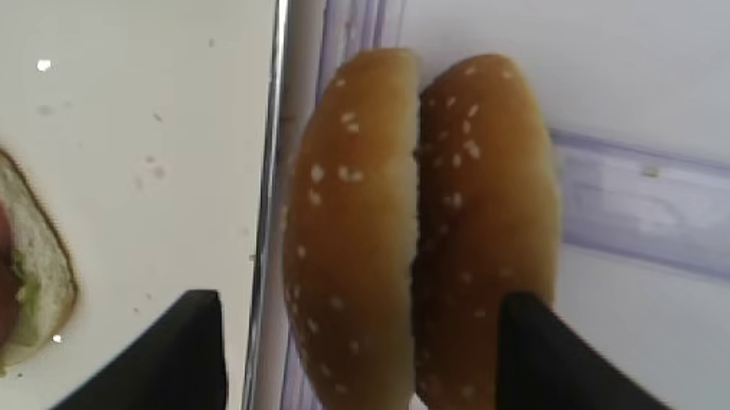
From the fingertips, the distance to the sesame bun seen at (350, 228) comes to 2.0cm.
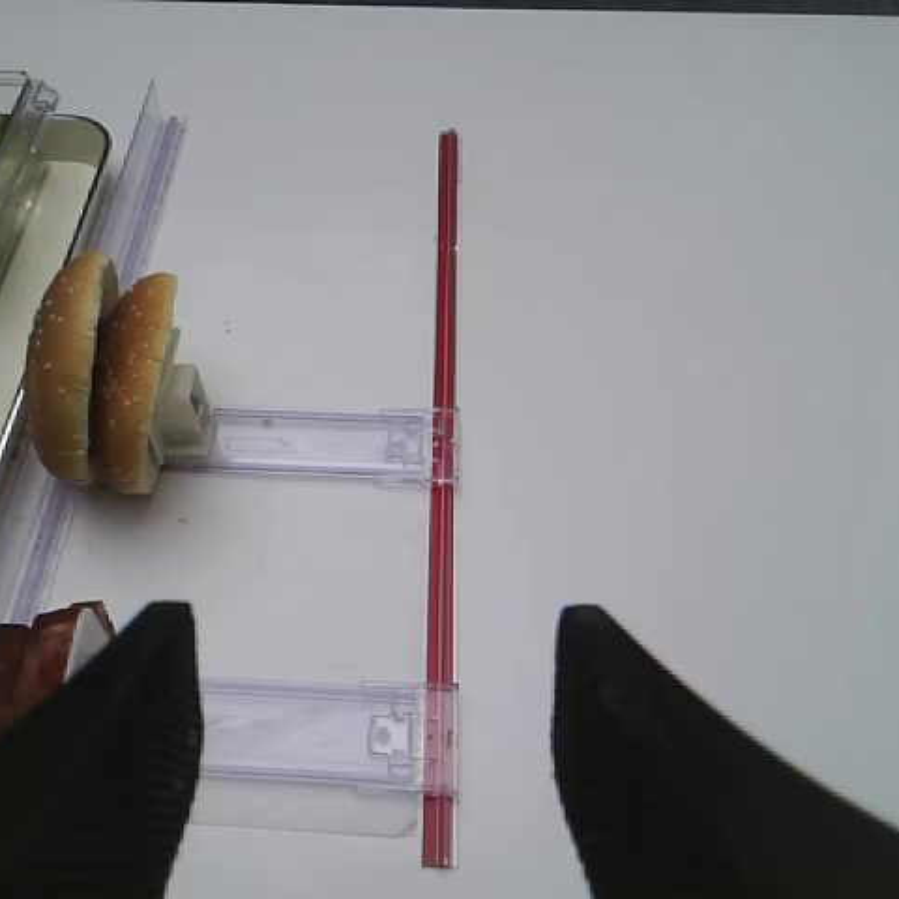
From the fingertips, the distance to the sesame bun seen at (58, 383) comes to 24.2cm.
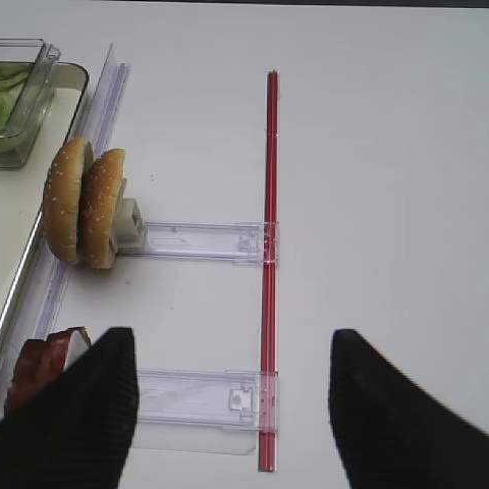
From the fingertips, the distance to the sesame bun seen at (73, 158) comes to 25.4cm.
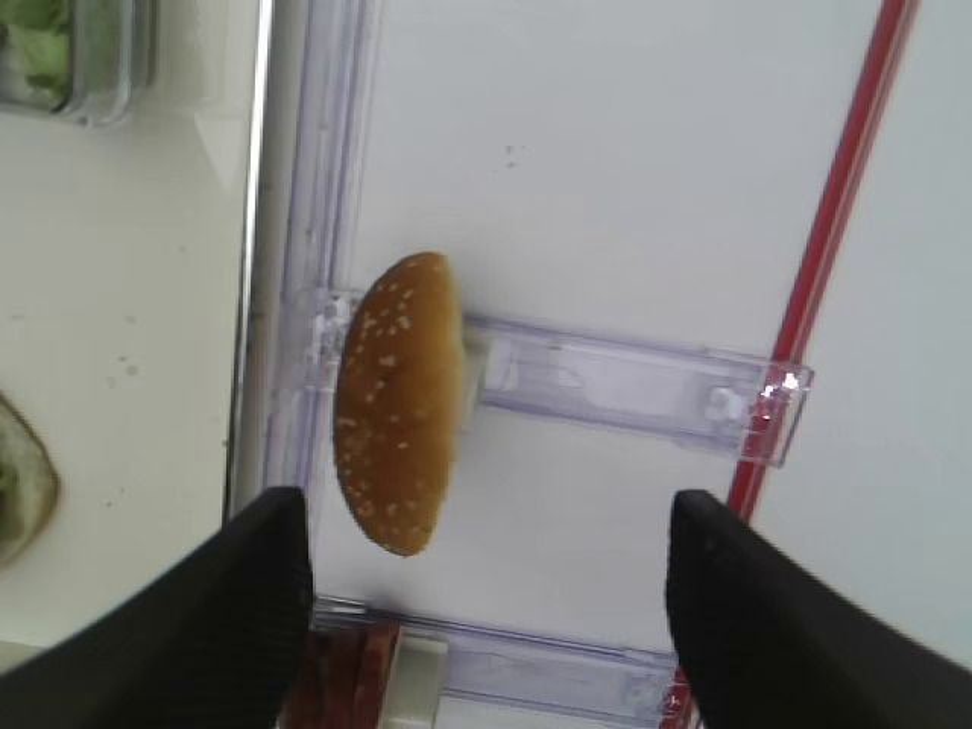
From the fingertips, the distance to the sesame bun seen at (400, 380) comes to 7.5cm.
